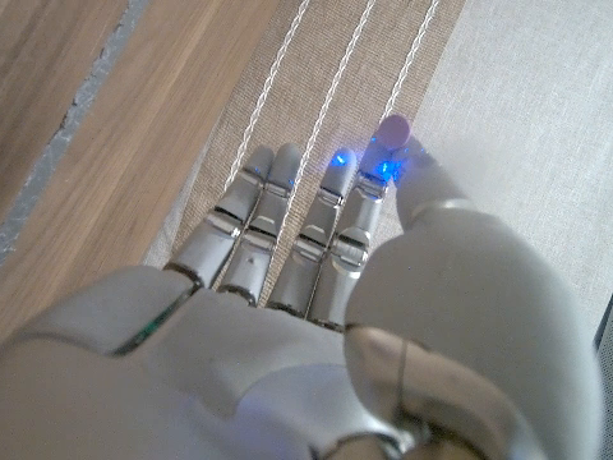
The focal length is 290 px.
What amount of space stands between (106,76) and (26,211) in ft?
0.375

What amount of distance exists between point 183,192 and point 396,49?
44.7cm

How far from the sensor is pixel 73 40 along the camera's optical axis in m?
0.195

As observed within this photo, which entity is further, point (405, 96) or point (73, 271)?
point (405, 96)

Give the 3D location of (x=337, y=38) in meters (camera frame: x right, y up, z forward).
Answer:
(0.056, 0.316, 0.524)

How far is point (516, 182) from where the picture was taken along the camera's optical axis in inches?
21.36

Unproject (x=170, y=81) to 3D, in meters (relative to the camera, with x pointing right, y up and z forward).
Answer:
(-0.148, 0.149, 0.317)

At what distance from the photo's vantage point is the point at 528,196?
54.4cm

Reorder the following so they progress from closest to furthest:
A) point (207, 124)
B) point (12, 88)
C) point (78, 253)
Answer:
point (12, 88), point (78, 253), point (207, 124)

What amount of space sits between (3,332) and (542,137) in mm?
812

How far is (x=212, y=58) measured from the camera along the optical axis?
0.383m

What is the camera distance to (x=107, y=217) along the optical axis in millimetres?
319

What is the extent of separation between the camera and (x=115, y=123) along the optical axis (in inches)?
10.44

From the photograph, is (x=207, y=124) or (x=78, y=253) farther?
(x=207, y=124)

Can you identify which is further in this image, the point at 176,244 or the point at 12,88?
the point at 176,244

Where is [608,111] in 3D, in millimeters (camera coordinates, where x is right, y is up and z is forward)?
(588, 212, 565)

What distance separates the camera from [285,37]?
0.515 m

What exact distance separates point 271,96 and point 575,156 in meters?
0.587

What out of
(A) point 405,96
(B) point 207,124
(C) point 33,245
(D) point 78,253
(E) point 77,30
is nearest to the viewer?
(E) point 77,30

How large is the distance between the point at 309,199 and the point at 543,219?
0.448m

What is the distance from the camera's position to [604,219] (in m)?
0.554

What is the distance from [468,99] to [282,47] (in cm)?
35.0

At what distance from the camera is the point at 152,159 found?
1.150ft
